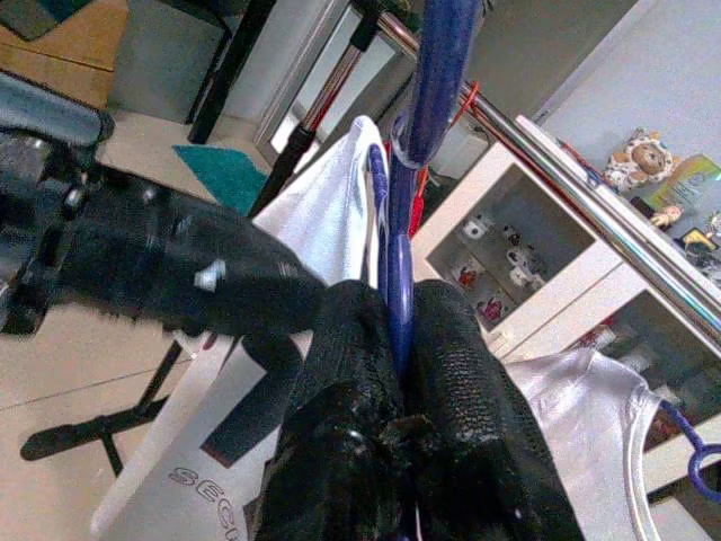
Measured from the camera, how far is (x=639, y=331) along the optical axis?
898 millimetres

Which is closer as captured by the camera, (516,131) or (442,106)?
(442,106)

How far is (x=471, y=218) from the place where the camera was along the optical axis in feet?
3.353

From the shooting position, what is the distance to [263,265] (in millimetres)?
148

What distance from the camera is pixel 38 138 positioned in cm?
12.7

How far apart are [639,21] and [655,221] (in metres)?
0.478

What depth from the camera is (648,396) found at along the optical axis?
0.432 meters

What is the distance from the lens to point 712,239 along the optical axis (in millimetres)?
975

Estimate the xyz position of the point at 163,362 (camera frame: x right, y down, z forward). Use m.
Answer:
(-0.343, 0.170, 0.795)

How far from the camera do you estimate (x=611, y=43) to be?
1.103m

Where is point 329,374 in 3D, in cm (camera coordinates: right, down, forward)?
(-0.4, 1.6, 6.5)

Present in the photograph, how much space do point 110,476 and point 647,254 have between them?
909 millimetres

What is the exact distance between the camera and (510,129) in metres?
0.424

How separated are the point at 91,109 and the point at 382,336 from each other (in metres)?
0.125

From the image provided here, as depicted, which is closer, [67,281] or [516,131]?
[67,281]

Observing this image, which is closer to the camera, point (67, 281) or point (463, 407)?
point (463, 407)

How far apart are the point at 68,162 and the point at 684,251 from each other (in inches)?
40.11
